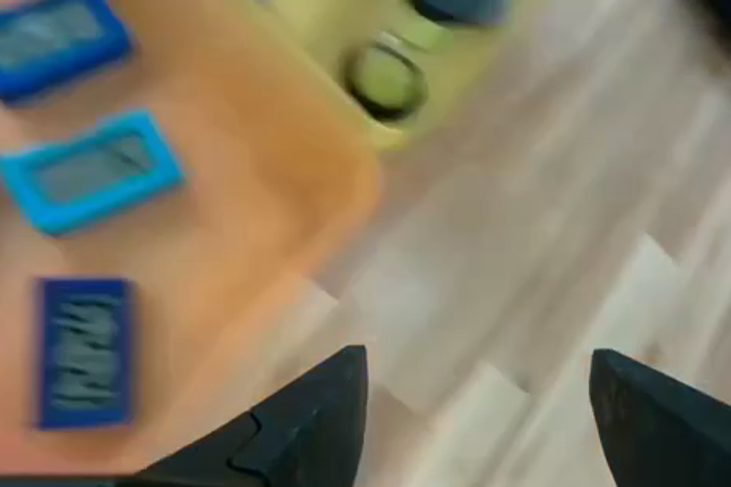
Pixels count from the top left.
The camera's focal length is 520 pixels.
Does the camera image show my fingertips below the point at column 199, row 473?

no

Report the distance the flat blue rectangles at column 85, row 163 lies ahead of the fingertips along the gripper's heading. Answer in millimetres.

131

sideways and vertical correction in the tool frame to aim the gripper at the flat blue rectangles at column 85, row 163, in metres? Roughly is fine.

0.16 to the left / 0.03 up

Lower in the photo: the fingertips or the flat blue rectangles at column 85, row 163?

the fingertips

